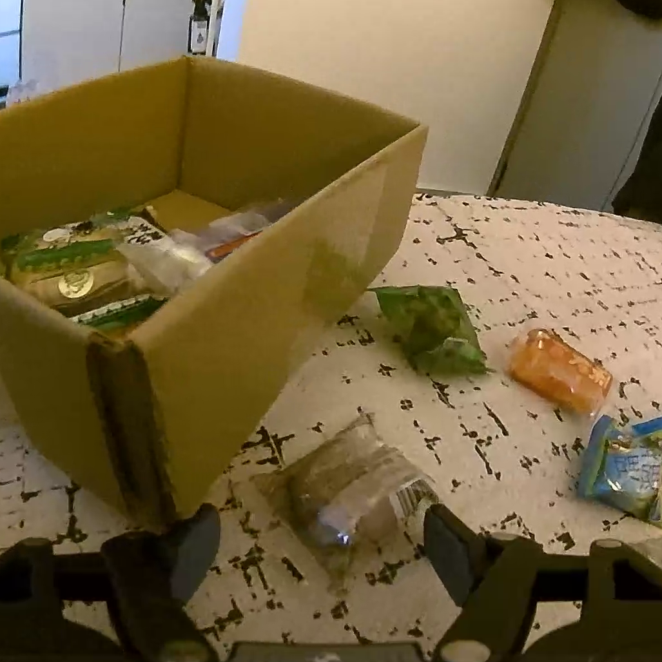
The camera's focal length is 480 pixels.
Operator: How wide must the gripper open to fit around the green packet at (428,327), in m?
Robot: 0.035 meters
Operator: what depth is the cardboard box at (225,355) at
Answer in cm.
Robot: 11.0 centimeters
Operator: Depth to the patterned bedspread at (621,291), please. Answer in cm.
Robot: 32.4 centimeters
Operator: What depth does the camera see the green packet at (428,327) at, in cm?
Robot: 20.2 centimeters
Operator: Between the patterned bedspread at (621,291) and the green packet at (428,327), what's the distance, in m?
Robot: 0.233 meters
